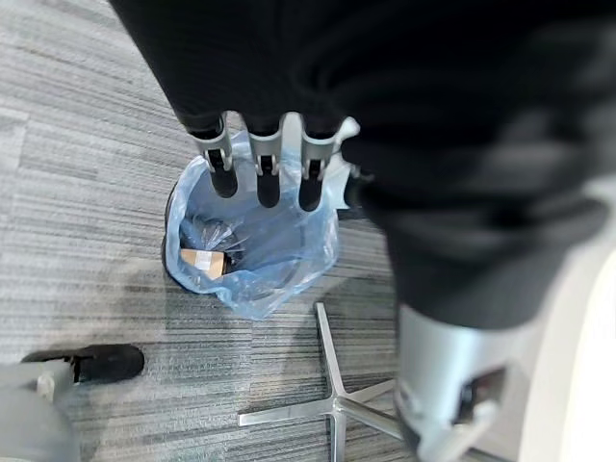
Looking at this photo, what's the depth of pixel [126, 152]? 0.591 m
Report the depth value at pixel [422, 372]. 0.067 m
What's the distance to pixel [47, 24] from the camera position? 0.556 m
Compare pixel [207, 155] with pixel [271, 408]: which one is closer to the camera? pixel [207, 155]
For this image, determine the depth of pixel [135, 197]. 0.589 m
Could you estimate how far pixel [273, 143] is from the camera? 0.142 m
